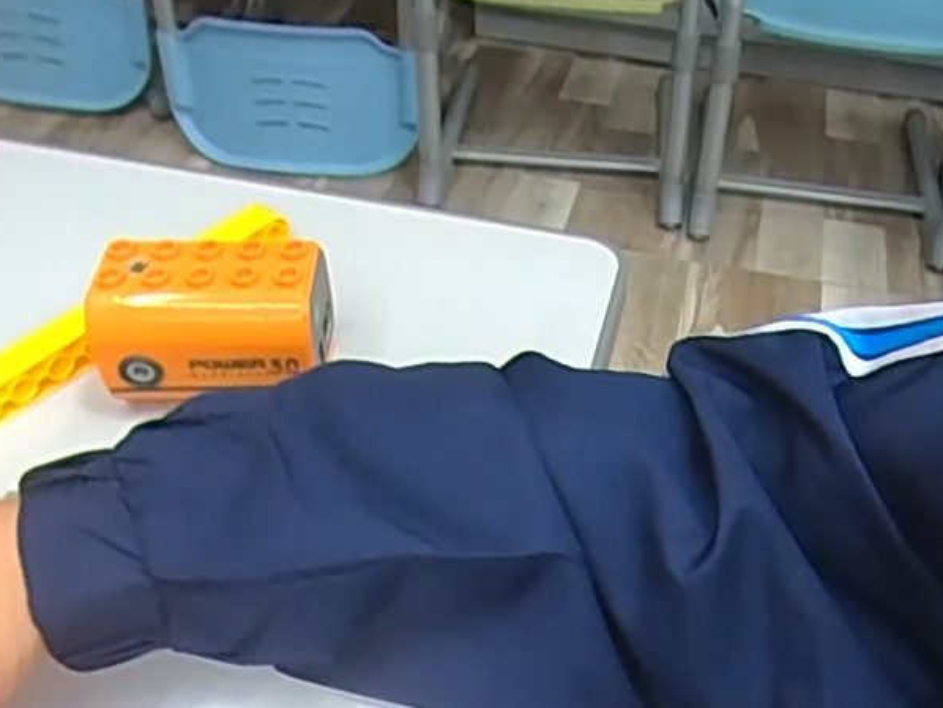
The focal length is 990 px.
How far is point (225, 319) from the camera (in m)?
0.359
